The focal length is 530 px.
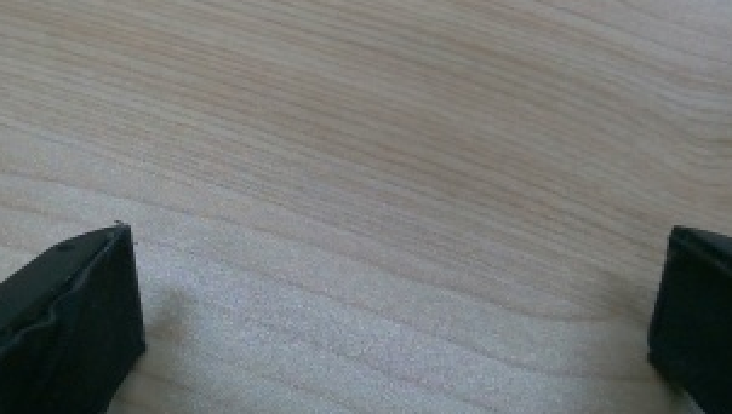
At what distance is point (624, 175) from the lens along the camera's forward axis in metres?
0.12

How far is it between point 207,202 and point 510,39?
83 millimetres

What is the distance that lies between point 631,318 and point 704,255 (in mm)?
31

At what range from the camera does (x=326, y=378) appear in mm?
95

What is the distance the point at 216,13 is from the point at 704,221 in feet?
0.40

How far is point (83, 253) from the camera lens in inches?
2.79

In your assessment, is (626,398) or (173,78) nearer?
(626,398)

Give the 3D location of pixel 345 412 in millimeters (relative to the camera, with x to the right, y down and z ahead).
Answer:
(-4, 36, 92)

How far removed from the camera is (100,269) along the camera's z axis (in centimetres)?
7.1

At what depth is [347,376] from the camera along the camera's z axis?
9.5 centimetres

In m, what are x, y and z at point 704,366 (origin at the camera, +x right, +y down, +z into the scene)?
(0.048, 0.023, 0.076)

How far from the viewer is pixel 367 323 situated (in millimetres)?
99

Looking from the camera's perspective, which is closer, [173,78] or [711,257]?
[711,257]

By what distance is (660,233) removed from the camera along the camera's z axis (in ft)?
0.36

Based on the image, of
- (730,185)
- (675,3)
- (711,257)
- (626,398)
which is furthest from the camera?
(675,3)

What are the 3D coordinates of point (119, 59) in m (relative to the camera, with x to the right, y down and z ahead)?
(-0.059, -0.036, 0.125)

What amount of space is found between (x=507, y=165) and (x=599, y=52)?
0.04 m

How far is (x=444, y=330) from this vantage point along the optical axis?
99 mm

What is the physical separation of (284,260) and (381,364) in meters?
0.03

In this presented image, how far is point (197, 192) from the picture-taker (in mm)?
110

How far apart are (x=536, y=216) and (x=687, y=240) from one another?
3.4 cm

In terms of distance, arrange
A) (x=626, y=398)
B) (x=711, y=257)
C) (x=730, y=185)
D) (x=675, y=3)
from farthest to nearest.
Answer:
(x=675, y=3)
(x=730, y=185)
(x=626, y=398)
(x=711, y=257)
